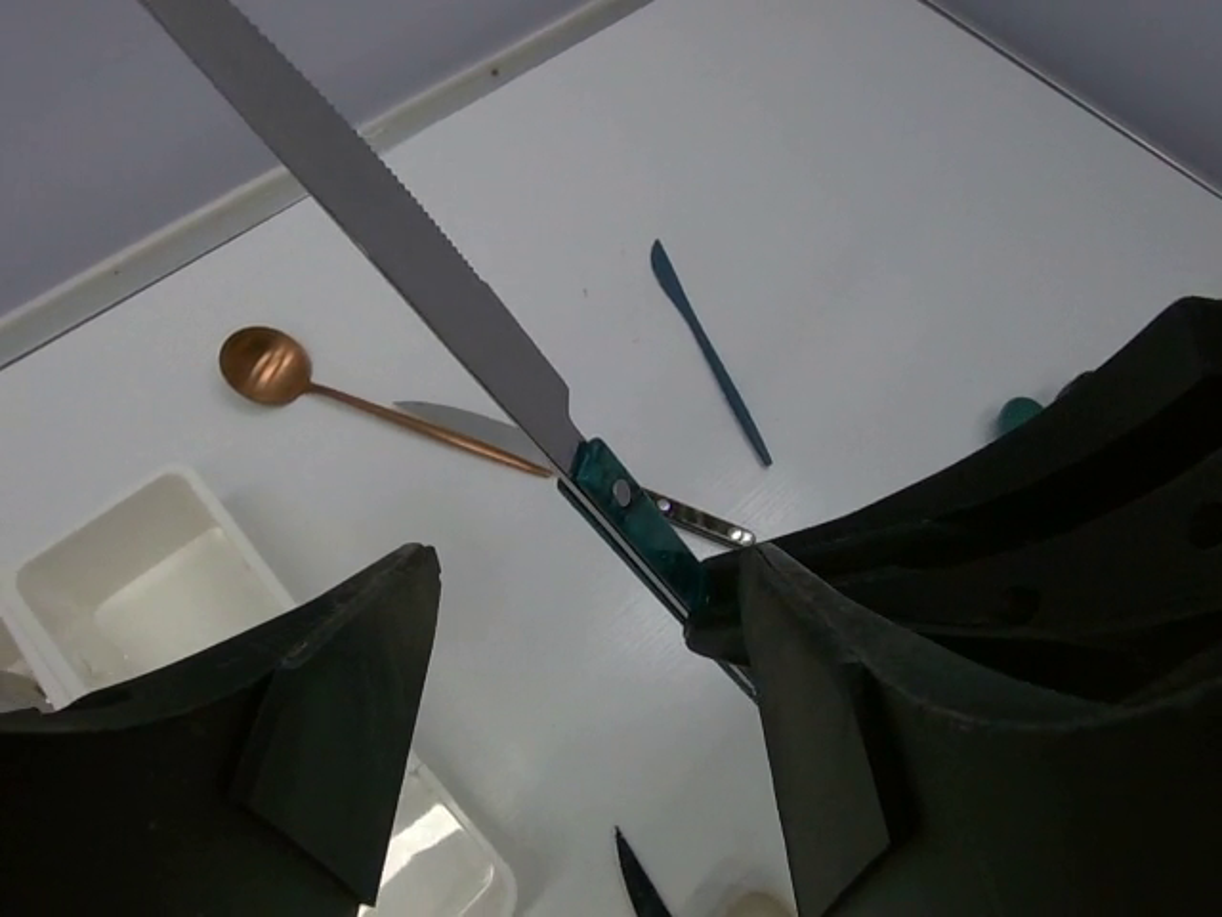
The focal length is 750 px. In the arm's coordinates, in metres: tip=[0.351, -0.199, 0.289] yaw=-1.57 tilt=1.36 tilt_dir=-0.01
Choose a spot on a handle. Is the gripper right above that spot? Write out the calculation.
Handle: pixel (443, 434)
Spot straight below the gripper: (577, 737)
Gap right in the picture ≈ -0.084 m
Gap up in the picture ≈ 0.172 m
Picture right, in the arm's axes = (cos(yaw), sin(yaw)) = (cos(-1.57), sin(-1.57)) = (0.001, -1.000)
Picture up, in the arm's axes = (-sin(yaw), cos(yaw)) = (1.000, 0.001)
Move = gap right × picture right + gap up × picture up = -0.084 × (0.001, -1.000) + 0.172 × (1.000, 0.001) = (0.172, 0.084) m
New position = tip + move = (0.351, -0.199) + (0.172, 0.084) = (0.523, -0.115) m
Length of the move = √(0.172² + 0.084²) = 0.191 m
Lined up (within 0.02 m)? 0.191 ≥ 0.02, so no
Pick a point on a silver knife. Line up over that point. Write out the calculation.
Silver knife: pixel (298, 125)
Spot straight below the gripper: (577, 737)
Gap right in the picture ≈ -0.040 m
Gap up in the picture ≈ 0.033 m
Picture right, in the arm's axes = (cos(yaw), sin(yaw)) = (cos(-1.57), sin(-1.57)) = (0.001, -1.000)
Picture up, in the arm's axes = (-sin(yaw), cos(yaw)) = (1.000, 0.001)
Move = gap right × picture right + gap up × picture up = -0.040 × (0.001, -1.000) + 0.033 × (1.000, 0.001) = (0.033, 0.040) m
New position = tip + move = (0.351, -0.199) + (0.033, 0.040) = (0.384, -0.159) m
Length of the move = √(0.033² + 0.040²) = 0.052 m
Lined up already (within 0.02 m)? 0.052 ≥ 0.02, so no
